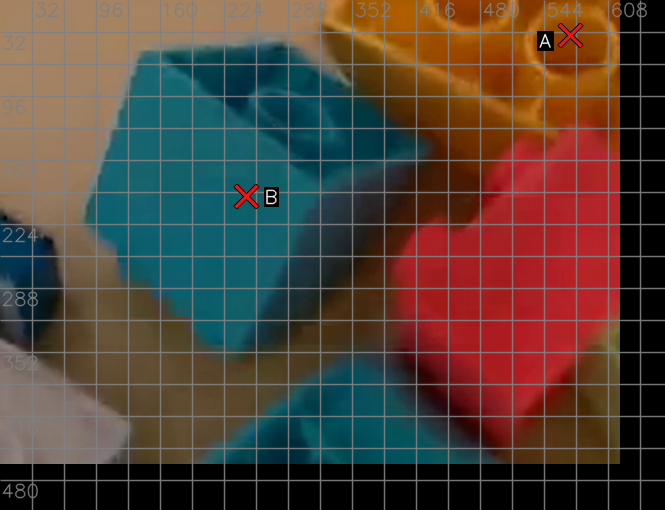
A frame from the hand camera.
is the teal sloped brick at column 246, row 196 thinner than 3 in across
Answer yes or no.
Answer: yes
